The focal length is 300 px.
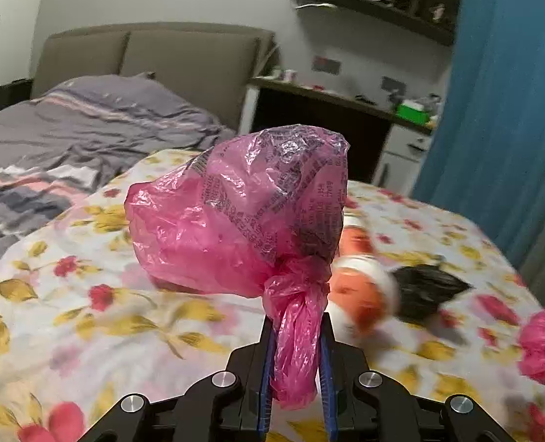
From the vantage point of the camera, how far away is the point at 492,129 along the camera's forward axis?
2.668 ft

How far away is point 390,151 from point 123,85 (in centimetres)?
148.4

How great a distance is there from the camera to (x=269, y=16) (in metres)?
1.599

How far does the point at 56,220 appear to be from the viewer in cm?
32.5

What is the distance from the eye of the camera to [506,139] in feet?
2.387

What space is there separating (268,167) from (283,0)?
2010mm

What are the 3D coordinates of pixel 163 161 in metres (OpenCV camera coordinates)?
(-0.215, -0.120, 0.554)

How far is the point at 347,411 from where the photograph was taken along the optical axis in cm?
6.3

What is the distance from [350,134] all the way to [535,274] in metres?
1.153

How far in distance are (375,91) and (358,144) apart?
592mm

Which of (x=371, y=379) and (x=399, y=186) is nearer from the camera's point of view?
(x=371, y=379)

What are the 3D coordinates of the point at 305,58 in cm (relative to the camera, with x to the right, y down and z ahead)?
(18.8, -105.6, 172.3)

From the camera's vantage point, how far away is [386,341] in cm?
25.8

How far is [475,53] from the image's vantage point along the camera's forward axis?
93.8cm

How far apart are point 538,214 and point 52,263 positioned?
3.104ft

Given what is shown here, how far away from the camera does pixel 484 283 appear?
1.299 feet

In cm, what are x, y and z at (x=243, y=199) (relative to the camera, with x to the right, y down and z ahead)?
(-1.0, -0.7, 10.4)

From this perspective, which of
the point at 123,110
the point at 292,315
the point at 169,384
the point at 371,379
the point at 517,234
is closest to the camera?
the point at 371,379

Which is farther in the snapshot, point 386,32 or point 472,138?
point 386,32

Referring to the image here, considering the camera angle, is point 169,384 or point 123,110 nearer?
point 169,384

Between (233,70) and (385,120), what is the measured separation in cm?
87.2

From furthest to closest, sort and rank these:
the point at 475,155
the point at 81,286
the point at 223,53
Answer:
1. the point at 223,53
2. the point at 475,155
3. the point at 81,286

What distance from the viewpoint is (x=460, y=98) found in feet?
3.468
